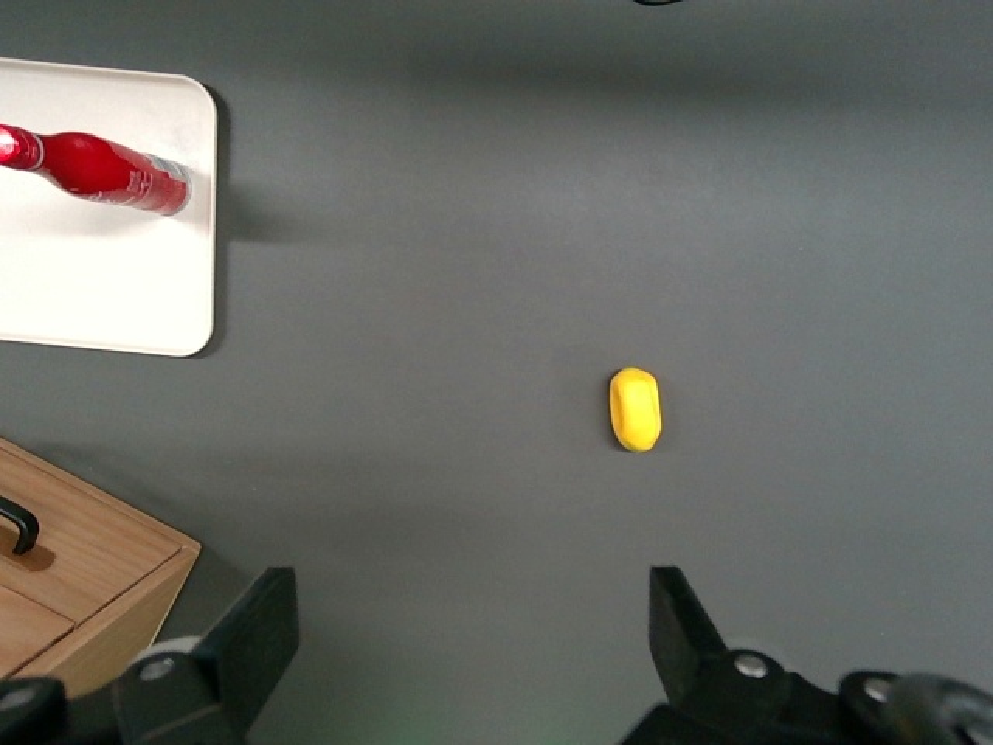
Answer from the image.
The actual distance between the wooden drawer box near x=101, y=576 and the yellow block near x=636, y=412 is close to 0.500 m.
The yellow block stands 0.048 m high.
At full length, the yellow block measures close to 0.079 m.
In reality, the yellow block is 0.046 m wide.
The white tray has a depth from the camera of 0.590 m.
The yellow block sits 0.558 m from the camera.
